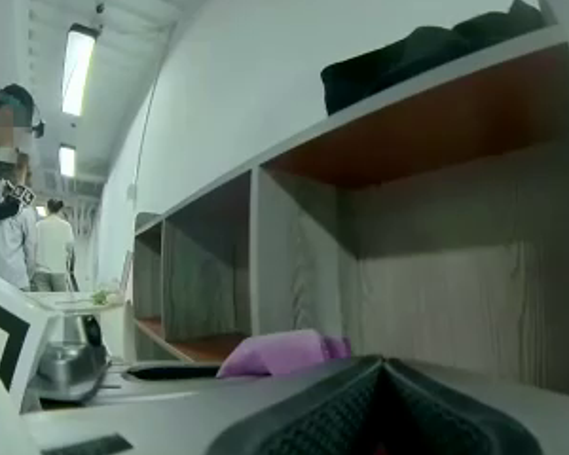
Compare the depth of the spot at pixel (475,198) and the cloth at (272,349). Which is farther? the spot at pixel (475,198)
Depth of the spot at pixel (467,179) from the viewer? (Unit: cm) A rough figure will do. about 23 centimeters
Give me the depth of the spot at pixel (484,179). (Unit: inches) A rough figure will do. about 8 inches
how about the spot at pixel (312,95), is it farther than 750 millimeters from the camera nope
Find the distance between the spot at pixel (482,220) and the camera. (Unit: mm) about 211 millimeters
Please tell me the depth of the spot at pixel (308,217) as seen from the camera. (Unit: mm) about 292 millimeters
